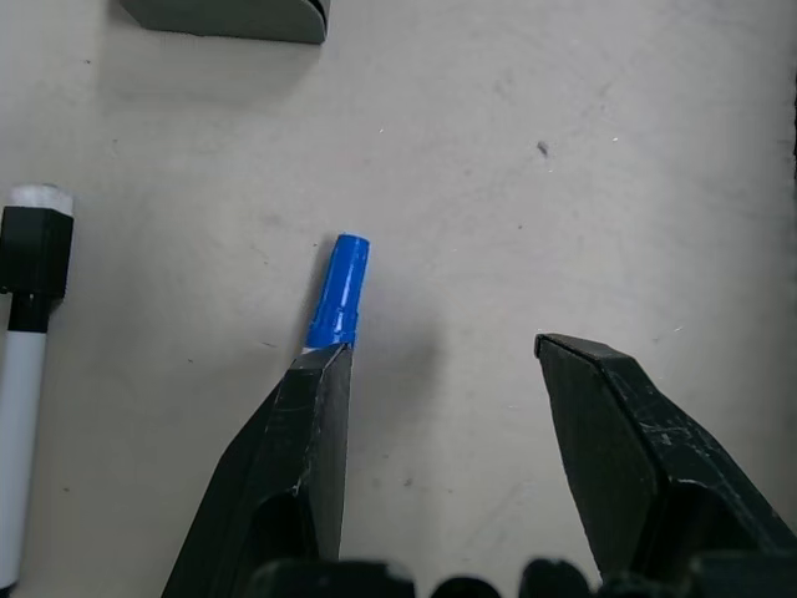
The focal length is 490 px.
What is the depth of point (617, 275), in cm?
14.2
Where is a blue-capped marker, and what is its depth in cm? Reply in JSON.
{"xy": [339, 292], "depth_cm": 13.1}
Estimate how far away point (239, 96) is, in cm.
13.8
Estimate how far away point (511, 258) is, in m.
0.14
